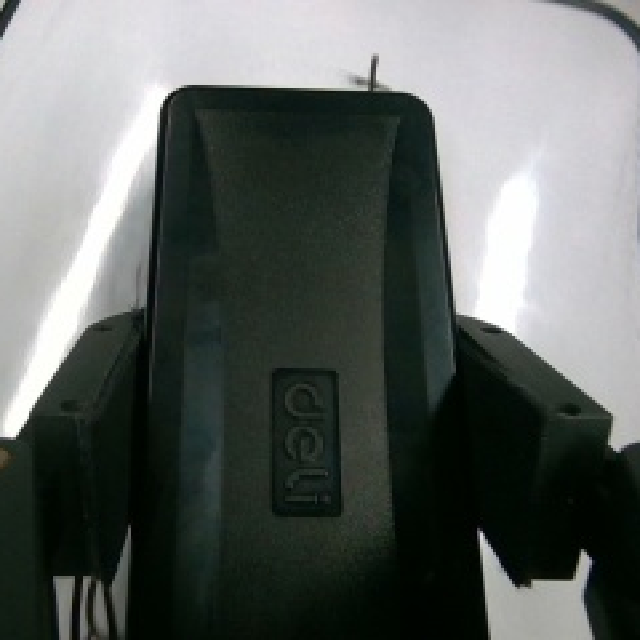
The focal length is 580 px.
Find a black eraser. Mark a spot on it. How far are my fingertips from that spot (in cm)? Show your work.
Where the fingertips would meet: pixel (289, 358), depth: about 11.4 cm
Black eraser: pixel (294, 361), depth: about 8.0 cm
Ahead = object depth - fingertip depth = 8.0 - 11.4 = -3.4 cm
Right of the fingertips: about -0.2 cm
Down from the fingertips: about -0.2 cm
Total distance = sqrt(ahead^2 + right^2 + down^2) = sqrt((-3.4)^2 + (-0.2)^2 + (-0.2)^2) = 3.4 cm
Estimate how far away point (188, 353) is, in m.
0.080
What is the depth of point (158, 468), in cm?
7.5
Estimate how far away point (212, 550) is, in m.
0.072
